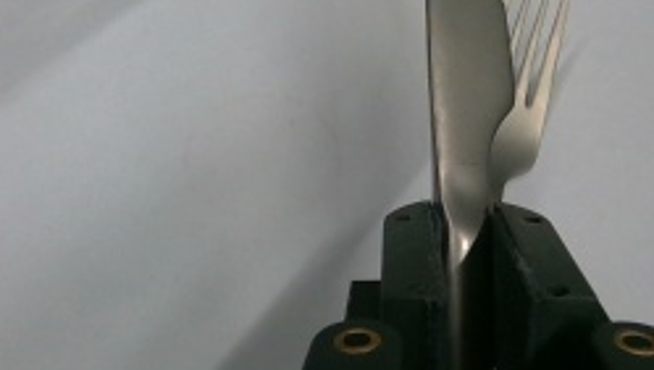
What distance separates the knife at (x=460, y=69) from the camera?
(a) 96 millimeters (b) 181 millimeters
(a)
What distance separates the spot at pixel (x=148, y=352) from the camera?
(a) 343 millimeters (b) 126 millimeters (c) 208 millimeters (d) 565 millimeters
(b)
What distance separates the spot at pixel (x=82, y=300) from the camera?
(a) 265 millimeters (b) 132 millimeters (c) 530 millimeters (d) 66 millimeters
(b)
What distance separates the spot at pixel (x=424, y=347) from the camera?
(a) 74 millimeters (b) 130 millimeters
(a)
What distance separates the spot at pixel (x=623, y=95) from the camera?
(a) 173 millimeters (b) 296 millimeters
(a)
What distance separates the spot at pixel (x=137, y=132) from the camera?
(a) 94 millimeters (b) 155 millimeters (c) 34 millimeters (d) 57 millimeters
(b)
